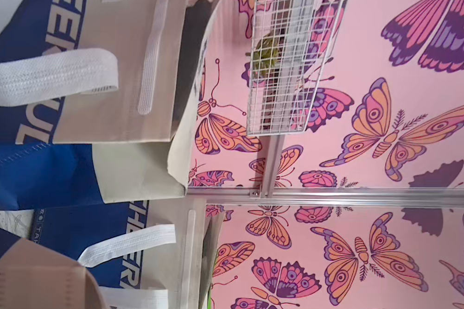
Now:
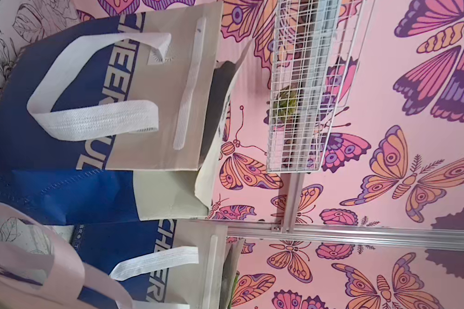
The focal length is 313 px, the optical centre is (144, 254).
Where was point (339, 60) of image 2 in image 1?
[325, 1]
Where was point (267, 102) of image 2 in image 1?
[246, 53]
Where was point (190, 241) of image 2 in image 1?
[165, 218]
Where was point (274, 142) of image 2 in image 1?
[253, 100]
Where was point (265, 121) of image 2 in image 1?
[244, 76]
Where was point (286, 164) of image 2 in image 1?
[266, 126]
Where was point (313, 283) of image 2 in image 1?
[292, 248]
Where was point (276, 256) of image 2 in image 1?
[254, 222]
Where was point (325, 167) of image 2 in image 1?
[306, 126]
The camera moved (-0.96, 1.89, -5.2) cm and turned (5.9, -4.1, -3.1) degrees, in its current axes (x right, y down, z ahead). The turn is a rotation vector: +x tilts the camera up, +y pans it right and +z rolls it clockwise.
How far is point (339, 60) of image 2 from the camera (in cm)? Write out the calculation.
Match in image 1: (325, 1)
Lens distortion: small, but non-square pixels can throw off triangulation
Depth ~ 54.1 cm
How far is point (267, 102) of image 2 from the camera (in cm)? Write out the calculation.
Match in image 1: (246, 53)
Lens distortion: small, but non-square pixels can throw off triangulation
Depth ~ 63.3 cm
